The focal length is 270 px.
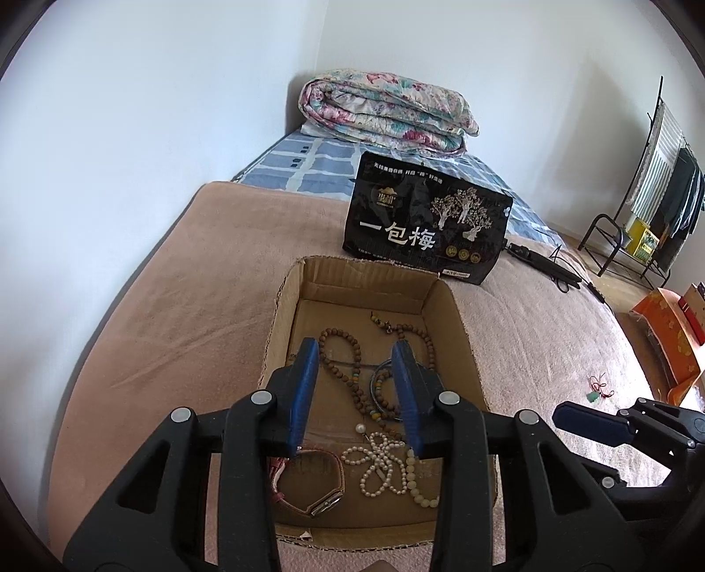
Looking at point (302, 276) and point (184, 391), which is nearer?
point (184, 391)

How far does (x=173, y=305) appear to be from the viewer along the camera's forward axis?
0.882 ft

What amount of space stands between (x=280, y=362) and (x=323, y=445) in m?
0.083

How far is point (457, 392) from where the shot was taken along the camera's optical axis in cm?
22.4

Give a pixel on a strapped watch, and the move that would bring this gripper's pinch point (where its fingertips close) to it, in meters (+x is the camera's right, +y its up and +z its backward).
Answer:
(317,484), offset (-0.028, -0.129, -0.037)

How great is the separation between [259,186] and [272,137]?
39.4 centimetres

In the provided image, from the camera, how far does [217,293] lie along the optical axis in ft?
0.979

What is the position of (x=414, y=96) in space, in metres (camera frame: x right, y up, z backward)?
(0.235, 0.696, -0.855)

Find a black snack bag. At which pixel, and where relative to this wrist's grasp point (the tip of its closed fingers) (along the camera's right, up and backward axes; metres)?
[423, 220], offset (0.100, 0.115, -0.241)

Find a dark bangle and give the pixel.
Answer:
(378, 383)

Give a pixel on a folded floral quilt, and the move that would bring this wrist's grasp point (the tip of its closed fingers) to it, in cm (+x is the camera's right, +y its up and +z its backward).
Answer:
(384, 110), offset (12.2, 69.6, -79.6)

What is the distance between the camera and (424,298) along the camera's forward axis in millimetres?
319

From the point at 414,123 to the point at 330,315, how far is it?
983mm

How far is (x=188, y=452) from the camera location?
5.2 centimetres

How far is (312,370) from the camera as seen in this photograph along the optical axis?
0.338 ft

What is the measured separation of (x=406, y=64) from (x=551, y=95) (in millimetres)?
982

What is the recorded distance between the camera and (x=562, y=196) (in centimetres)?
155.1

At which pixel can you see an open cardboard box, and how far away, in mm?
[454, 317], 262 mm

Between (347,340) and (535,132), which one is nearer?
(347,340)

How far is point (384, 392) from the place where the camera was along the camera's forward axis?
245mm

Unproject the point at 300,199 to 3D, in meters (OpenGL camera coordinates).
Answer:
(-0.102, 0.150, -0.501)

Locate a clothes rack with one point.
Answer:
[652,185]

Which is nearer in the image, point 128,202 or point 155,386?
point 155,386
